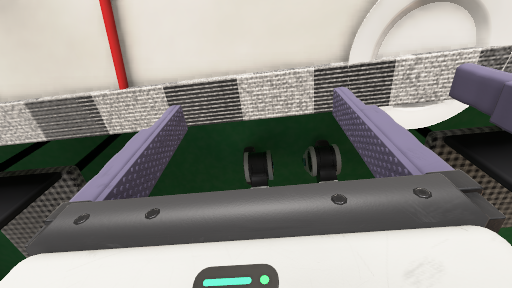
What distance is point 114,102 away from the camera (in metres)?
0.44

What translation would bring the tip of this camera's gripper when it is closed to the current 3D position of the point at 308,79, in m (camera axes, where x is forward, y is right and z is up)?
(0.204, 0.090, 0.082)

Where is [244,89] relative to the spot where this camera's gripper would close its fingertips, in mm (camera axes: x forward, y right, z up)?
(214, -21, 67)

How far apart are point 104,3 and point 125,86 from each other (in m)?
0.13

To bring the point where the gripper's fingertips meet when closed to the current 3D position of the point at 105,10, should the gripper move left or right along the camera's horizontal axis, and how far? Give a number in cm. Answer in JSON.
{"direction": "left", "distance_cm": 23.2}

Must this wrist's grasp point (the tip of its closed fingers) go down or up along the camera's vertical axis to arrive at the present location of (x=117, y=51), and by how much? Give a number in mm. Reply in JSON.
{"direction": "up", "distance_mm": 125}

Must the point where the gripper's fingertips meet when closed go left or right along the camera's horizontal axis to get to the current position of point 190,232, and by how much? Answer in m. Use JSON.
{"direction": "left", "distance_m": 0.020}

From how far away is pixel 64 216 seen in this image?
0.08 metres

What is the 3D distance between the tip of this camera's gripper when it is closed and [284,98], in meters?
0.23

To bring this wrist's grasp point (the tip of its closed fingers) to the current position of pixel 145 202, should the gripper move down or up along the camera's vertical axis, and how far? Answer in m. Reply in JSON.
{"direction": "down", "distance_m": 0.050}

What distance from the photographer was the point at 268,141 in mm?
1351

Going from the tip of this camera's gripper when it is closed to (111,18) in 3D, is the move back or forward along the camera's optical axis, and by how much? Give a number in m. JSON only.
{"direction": "forward", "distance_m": 0.167}

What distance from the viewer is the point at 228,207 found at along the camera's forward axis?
0.243ft

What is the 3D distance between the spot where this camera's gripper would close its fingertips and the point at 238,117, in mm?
244

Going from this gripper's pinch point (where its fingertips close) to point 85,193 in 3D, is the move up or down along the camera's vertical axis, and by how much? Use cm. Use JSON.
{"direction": "down", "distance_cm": 5.2}

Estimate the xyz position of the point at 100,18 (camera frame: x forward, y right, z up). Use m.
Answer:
(0.384, -0.252, 0.203)

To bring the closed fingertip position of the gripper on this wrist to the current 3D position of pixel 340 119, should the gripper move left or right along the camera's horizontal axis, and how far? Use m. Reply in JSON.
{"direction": "right", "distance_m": 0.064}

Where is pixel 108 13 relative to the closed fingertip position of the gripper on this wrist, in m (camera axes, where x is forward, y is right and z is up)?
(0.162, -0.230, 0.173)
